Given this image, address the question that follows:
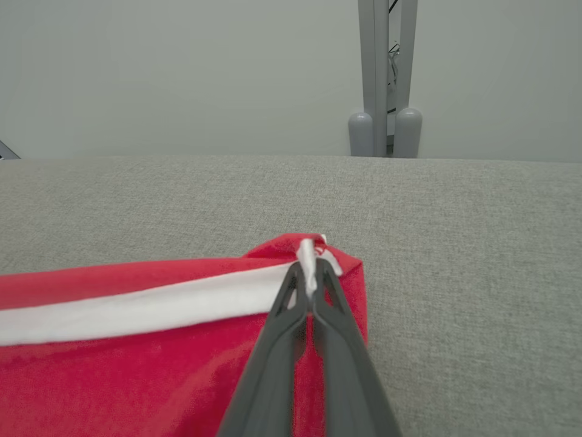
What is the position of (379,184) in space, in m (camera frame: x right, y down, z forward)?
(0.066, -0.025, 0.223)

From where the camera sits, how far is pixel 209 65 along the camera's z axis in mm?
467

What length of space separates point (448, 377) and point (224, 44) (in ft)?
1.547

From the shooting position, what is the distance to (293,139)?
21.21 inches

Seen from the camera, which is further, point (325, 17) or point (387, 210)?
point (325, 17)

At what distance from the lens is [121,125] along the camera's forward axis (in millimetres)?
635

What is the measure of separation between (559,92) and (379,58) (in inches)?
8.92

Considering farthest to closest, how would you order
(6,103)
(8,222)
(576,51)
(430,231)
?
(6,103) → (576,51) → (8,222) → (430,231)

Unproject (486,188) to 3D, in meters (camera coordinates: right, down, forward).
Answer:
(0.137, -0.021, 0.204)

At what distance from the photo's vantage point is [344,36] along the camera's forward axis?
1.247 ft

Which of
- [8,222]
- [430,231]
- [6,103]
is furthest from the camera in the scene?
[6,103]

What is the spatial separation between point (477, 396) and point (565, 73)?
15.88 inches

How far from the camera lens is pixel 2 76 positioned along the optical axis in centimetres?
62.0

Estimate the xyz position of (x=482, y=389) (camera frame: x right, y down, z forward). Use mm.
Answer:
(87, 77, 130)

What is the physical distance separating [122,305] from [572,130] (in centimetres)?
54.0

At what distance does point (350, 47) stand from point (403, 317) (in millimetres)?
361

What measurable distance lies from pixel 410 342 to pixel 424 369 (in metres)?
0.014

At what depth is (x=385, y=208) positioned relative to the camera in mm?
214

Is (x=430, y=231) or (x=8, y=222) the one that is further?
(x=8, y=222)

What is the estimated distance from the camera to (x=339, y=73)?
421 millimetres

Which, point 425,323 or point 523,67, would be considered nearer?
point 425,323

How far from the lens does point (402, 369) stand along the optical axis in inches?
5.51

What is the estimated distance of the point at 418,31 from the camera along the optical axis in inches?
13.98
